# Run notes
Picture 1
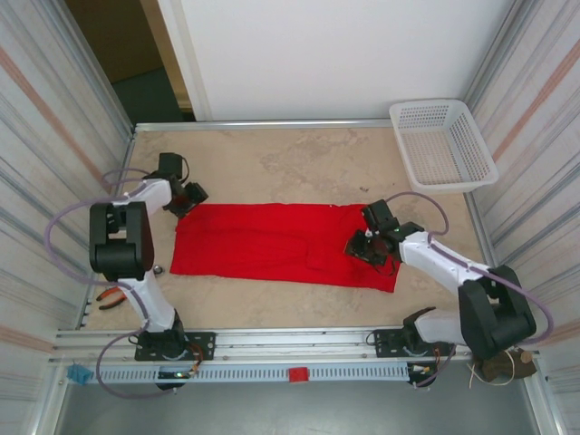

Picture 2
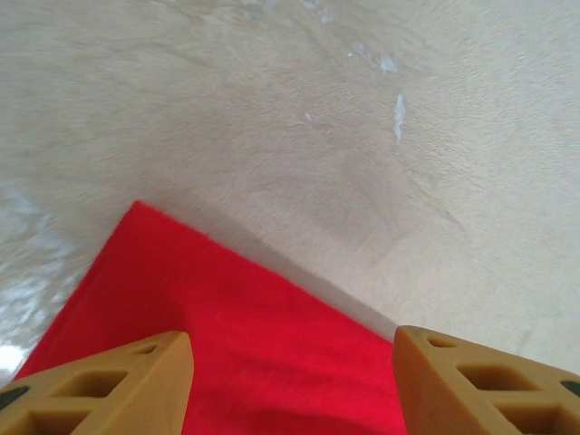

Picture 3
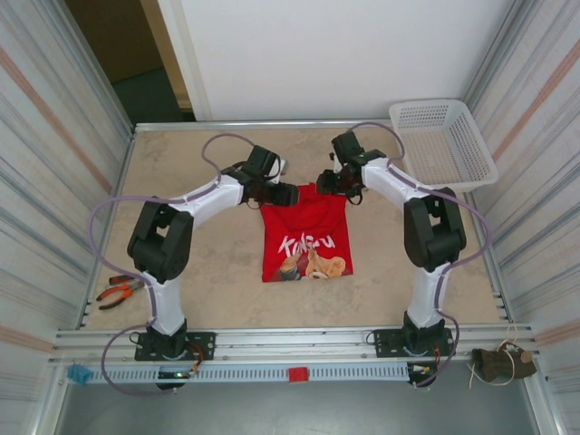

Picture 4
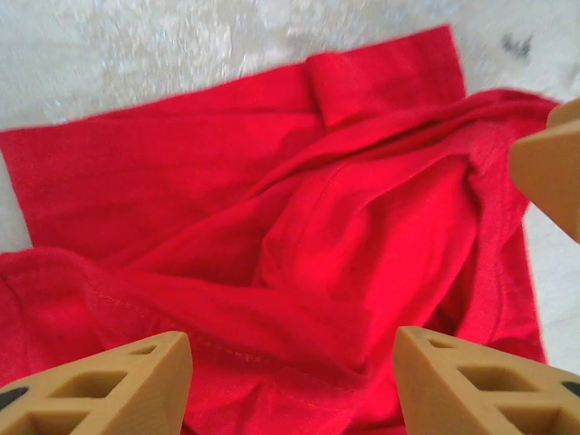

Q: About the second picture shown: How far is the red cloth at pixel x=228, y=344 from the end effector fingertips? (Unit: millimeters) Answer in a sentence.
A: The red cloth at pixel x=228, y=344 is 22 millimetres away.
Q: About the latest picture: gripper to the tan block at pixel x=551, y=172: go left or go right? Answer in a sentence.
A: I'd say right.
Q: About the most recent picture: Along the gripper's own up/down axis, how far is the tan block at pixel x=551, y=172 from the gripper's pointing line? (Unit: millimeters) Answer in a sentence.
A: Moving 38 millimetres up aligns it.
